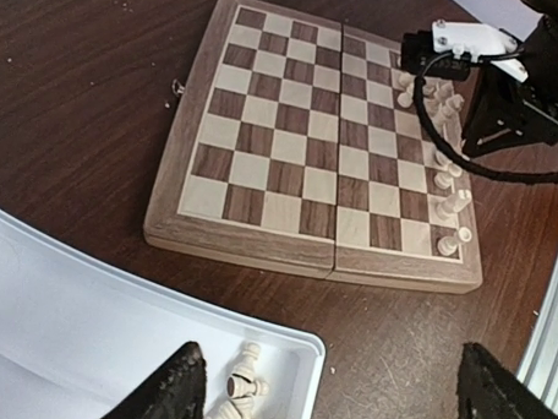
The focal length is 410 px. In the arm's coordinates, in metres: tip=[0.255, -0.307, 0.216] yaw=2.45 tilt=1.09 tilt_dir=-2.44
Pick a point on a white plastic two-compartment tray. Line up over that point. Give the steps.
White plastic two-compartment tray: pixel (44, 333)
Where the gripper would land: (241, 393)
Gap right in the picture ≈ -0.142 m
Gap up in the picture ≈ 0.016 m
Picture right, in the arm's axes = (cos(yaw), sin(yaw)) = (cos(2.45), sin(2.45)) = (-0.770, 0.638)
Picture up, in the arm's axes = (-sin(yaw), cos(yaw)) = (-0.638, -0.770)
Move = gap right · picture right + gap up · picture up = -0.142 · (-0.770, 0.638) + 0.016 · (-0.638, -0.770) = (0.099, -0.103) m
New position = tip + move = (0.255, -0.307) + (0.099, -0.103) = (0.354, -0.410) m
Length of the move = √(0.099² + (-0.103)²) = 0.143 m
Lined up before the move (within 0.02 m)? 0.143 ≥ 0.02, so no
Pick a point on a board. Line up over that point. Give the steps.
Board: pixel (297, 170)
Where the gripper would land: (241, 393)
Gap right in the picture ≈ 0.027 m
Gap up in the picture ≈ 0.176 m
Picture right, in the arm's axes = (cos(yaw), sin(yaw)) = (cos(2.45), sin(2.45)) = (-0.770, 0.638)
Picture up, in the arm's axes = (-sin(yaw), cos(yaw)) = (-0.638, -0.770)
Move = gap right · picture right + gap up · picture up = 0.027 · (-0.770, 0.638) + 0.176 · (-0.638, -0.770) = (-0.133, -0.118) m
New position = tip + move = (0.255, -0.307) + (-0.133, -0.118) = (0.122, -0.425) m
Length of the move = √((-0.133)² + (-0.118)²) = 0.178 m
Lined up before the move (within 0.02 m)? 0.178 ≥ 0.02, so no
